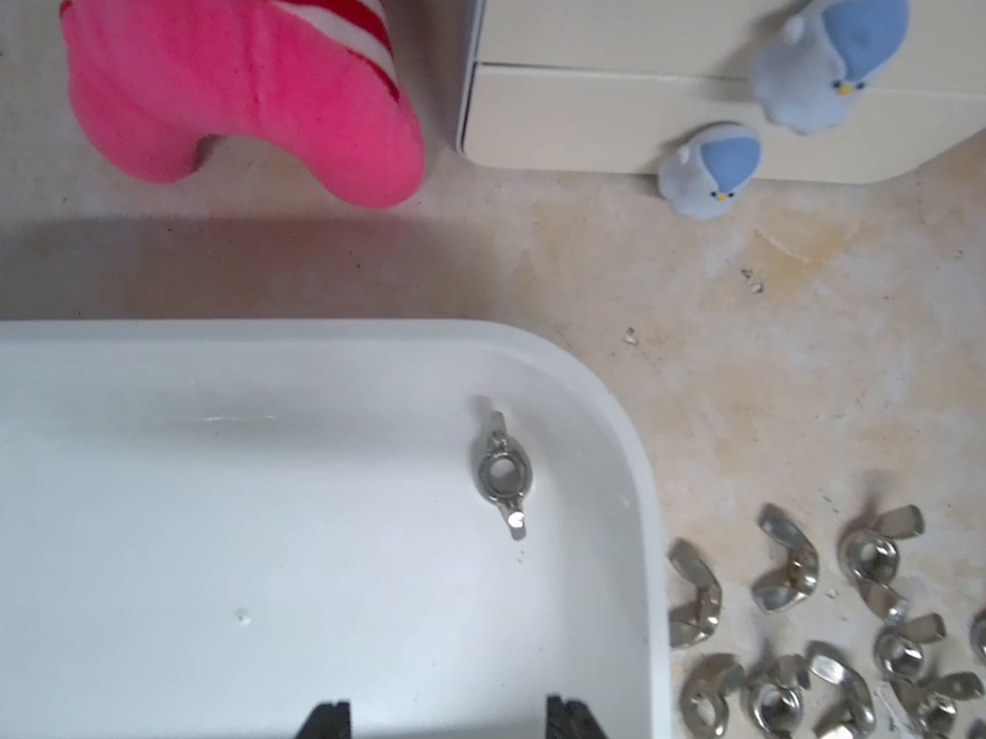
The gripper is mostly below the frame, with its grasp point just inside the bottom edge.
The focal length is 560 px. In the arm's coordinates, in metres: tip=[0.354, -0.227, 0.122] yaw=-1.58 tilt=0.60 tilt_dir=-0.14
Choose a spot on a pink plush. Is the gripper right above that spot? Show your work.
Pink plush: pixel (226, 30)
Where the gripper would land: (436, 603)
Gap right in the picture ≈ -0.054 m
Gap up in the picture ≈ 0.140 m
Picture right, in the arm's axes = (cos(yaw), sin(yaw)) = (cos(-1.58), sin(-1.58)) = (-0.009, -1.000)
Picture up, in the arm's axes = (-sin(yaw), cos(yaw)) = (1.000, -0.009)
Move = gap right · picture right + gap up · picture up = -0.054 · (-0.009, -1.000) + 0.140 · (1.000, -0.009) = (0.140, 0.053) m
Target = tip + move = (0.354, -0.227) + (0.140, 0.053) = (0.494, -0.174) m
Distance to move = √(0.140² + 0.053²) = 0.150 m
Lined up (within 0.02 m)? 0.150 ≥ 0.02, so no
